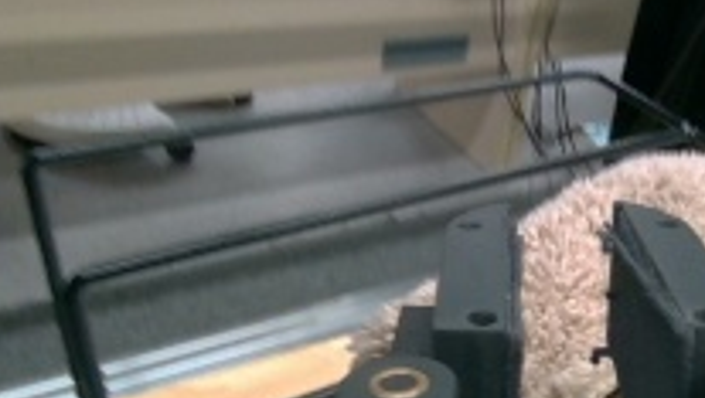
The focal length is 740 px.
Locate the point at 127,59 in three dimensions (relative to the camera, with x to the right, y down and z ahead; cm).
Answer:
(-37.9, -24.0, 137.6)

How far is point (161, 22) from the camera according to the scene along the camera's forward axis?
136.7cm

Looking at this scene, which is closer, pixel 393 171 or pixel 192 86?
pixel 192 86

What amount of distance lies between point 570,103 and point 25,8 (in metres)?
1.25

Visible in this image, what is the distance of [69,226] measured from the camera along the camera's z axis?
5.371ft

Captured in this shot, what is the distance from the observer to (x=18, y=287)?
1.47 m

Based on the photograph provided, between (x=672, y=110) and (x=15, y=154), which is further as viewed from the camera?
(x=15, y=154)

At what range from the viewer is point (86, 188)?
5.776 ft

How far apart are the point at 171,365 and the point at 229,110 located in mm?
948

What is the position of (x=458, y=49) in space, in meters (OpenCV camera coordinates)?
(0.241, -0.337, 1.665)

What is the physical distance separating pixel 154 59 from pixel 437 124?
0.93 meters

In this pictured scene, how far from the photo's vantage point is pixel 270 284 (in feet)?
4.97

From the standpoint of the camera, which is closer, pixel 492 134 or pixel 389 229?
pixel 389 229

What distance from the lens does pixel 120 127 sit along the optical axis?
178.7 centimetres

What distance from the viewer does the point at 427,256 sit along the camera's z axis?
1.61m

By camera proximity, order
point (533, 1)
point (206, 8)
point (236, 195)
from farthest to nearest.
1. point (236, 195)
2. point (533, 1)
3. point (206, 8)

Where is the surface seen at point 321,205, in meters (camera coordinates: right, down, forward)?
(-0.064, 0.017, 1.758)

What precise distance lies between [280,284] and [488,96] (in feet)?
2.39

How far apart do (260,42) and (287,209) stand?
42.3cm

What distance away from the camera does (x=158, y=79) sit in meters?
1.42

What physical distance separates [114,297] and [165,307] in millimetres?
95

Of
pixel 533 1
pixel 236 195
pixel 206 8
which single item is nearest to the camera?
pixel 206 8

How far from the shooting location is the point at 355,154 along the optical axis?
6.456 ft
